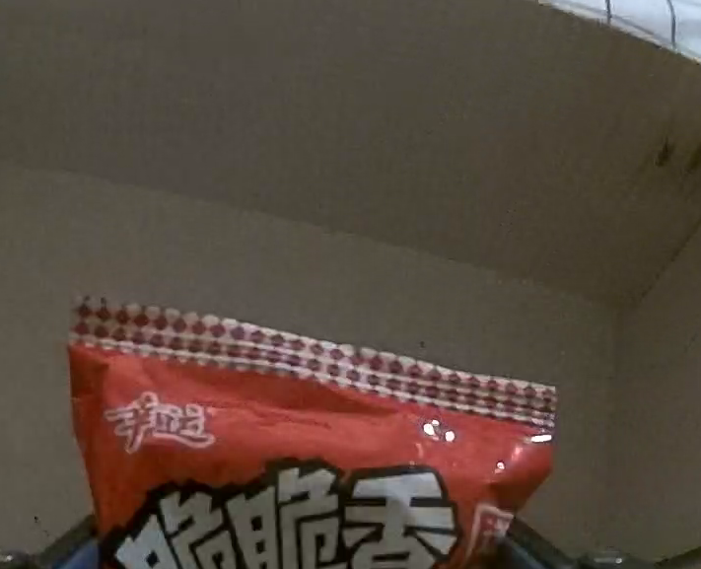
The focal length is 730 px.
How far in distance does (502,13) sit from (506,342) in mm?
110

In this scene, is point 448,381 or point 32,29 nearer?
point 448,381

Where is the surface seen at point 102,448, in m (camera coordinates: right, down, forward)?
(-0.042, 0.028, 0.118)

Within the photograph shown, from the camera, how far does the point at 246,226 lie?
0.251 meters

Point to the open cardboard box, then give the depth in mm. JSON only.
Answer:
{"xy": [284, 74], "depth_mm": 207}

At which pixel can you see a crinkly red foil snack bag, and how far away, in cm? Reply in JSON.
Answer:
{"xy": [294, 518], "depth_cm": 11.5}

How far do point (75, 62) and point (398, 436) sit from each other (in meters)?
0.164

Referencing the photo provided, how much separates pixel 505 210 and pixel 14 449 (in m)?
0.169

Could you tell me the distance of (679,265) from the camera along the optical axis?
0.208 meters

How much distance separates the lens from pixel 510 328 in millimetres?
243

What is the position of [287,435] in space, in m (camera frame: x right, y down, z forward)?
(-0.010, 0.025, 0.118)

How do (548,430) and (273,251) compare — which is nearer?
(548,430)

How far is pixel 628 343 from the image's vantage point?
0.235 meters

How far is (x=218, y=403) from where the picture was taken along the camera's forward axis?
12.2cm

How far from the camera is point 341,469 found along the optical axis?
11.6 centimetres

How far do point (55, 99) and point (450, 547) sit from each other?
0.632 ft

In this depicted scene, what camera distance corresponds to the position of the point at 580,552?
206 mm

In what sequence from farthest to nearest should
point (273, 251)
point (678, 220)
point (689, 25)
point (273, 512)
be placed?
point (689, 25) → point (273, 251) → point (678, 220) → point (273, 512)

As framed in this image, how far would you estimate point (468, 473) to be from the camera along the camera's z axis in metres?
0.119
